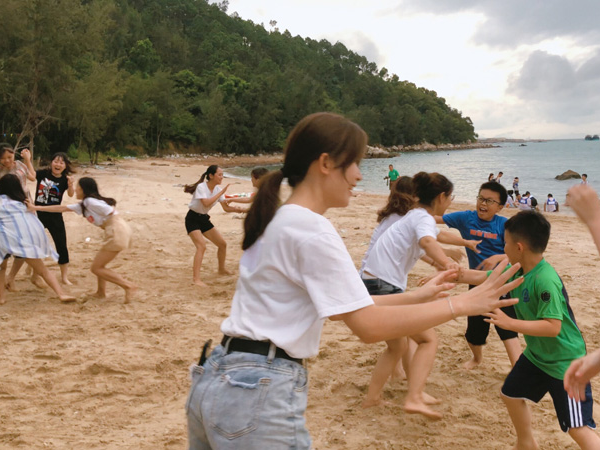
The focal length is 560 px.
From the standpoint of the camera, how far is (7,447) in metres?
3.77

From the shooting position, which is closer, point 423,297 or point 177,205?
point 423,297

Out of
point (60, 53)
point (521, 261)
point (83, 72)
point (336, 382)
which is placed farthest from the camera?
point (83, 72)

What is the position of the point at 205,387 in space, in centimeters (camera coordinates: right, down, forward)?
(-31, 54, 186)

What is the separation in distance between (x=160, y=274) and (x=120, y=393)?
418 centimetres

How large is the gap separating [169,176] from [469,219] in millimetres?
31949

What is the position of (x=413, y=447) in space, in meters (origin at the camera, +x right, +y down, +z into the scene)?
(0.79, 1.54, 3.82)

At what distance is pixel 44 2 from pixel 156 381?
30326mm

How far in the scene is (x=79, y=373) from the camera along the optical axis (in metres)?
5.04

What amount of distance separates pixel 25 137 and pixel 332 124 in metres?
36.5

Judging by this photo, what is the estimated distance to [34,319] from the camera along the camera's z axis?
6.56 metres

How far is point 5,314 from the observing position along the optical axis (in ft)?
22.1

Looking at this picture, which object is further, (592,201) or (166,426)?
(166,426)

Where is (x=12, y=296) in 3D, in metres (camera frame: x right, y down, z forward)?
(-3.82, 0.95, 7.55)

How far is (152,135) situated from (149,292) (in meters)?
58.9

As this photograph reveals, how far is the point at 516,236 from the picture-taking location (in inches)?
138

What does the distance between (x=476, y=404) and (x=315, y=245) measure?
3.33 meters

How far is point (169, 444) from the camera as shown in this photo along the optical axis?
12.7ft

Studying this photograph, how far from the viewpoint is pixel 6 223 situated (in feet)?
23.3

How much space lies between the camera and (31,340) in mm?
5835

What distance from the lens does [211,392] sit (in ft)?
5.98

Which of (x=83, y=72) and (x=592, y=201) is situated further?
(x=83, y=72)

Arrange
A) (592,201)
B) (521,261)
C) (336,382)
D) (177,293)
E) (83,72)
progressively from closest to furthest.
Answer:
(592,201), (521,261), (336,382), (177,293), (83,72)
